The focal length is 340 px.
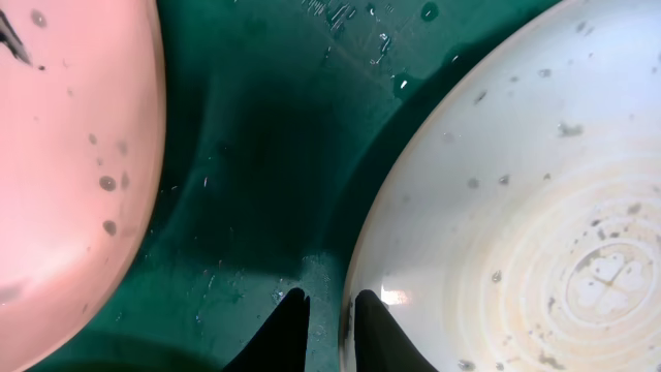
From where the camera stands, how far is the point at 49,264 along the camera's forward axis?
0.302 ft

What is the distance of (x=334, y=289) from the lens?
0.107 metres

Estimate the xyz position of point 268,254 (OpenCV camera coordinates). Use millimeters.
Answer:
(-19, 21, 102)

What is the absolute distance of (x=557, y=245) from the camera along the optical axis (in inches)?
4.25

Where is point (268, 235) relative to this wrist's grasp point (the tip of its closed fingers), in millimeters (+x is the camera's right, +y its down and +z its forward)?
(-18, -19, 5)

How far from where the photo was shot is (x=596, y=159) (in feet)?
0.331

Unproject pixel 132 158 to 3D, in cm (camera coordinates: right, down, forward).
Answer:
(-5.0, -0.7, 8.4)

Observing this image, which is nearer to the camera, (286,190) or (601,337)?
(286,190)

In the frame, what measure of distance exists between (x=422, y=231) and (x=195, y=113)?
7.3cm

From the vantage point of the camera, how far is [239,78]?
0.088 meters

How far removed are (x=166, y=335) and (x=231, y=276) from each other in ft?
0.101

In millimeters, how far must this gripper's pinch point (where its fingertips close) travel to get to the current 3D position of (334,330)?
21

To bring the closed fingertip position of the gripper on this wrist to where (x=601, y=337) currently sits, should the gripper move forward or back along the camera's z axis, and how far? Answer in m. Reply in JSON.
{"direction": "forward", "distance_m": 0.025}

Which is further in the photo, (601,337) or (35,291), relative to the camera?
(601,337)

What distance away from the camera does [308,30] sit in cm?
8.6

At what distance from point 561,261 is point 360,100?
0.085 m

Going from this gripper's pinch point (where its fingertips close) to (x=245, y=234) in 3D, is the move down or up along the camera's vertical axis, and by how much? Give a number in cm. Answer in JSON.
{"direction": "up", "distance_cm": 2.0}

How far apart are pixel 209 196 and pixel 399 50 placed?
6.6cm

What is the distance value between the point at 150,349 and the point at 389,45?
0.119 meters

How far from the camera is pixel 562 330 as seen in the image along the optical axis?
11.8 cm

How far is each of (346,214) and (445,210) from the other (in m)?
0.030

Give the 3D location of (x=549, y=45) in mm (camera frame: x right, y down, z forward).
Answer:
(59, -38, 90)

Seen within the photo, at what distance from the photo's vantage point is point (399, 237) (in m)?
0.102

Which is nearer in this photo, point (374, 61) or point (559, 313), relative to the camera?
point (374, 61)

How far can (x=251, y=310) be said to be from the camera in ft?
0.350
